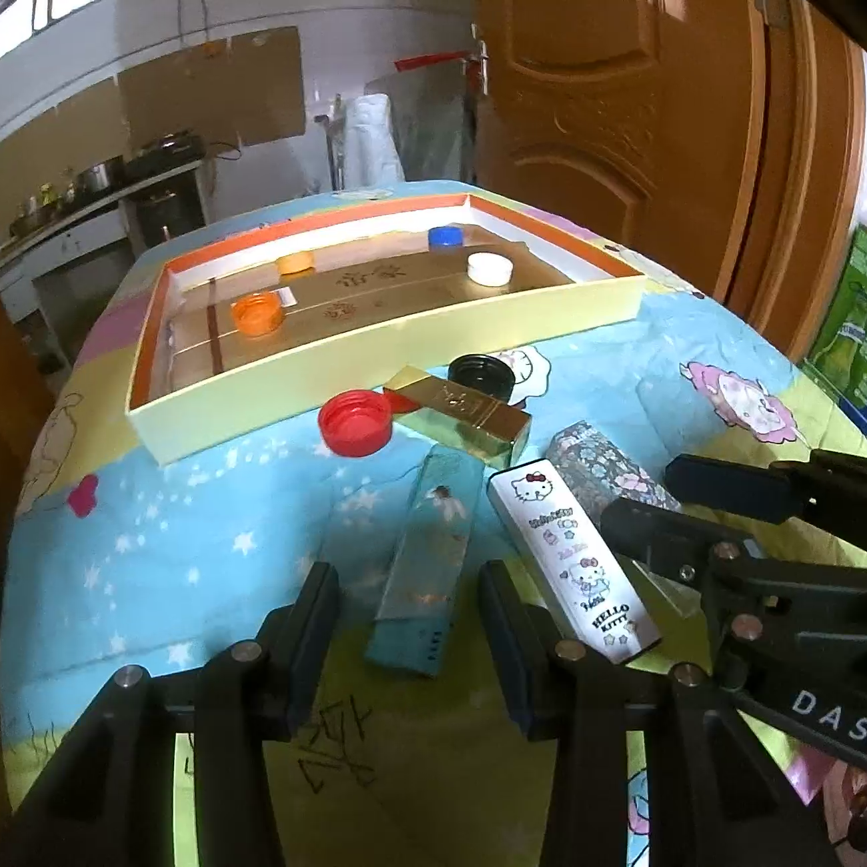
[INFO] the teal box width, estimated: 2 centimeters
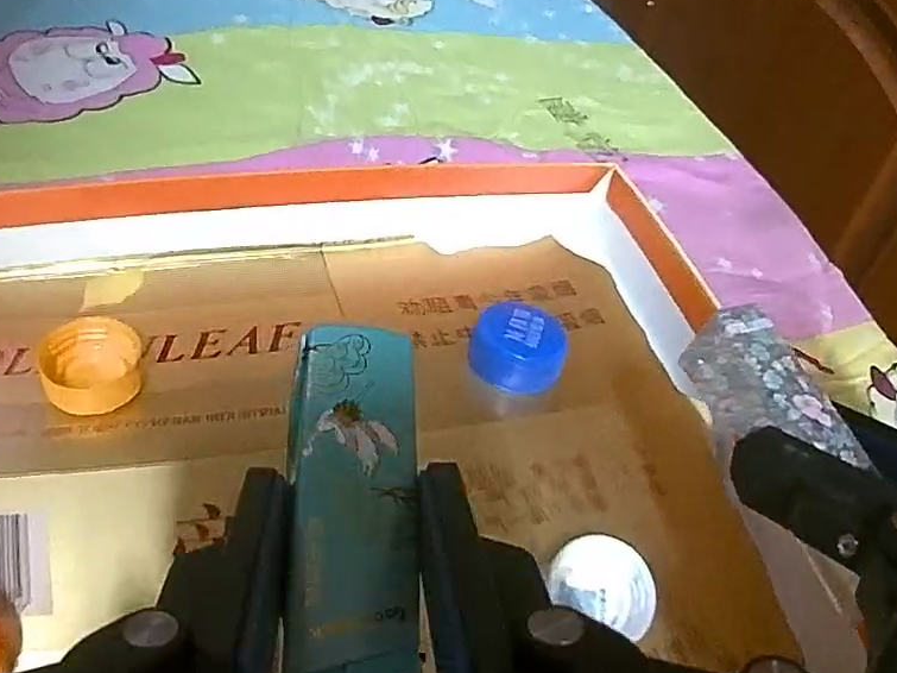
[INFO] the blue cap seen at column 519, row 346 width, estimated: 3 centimeters
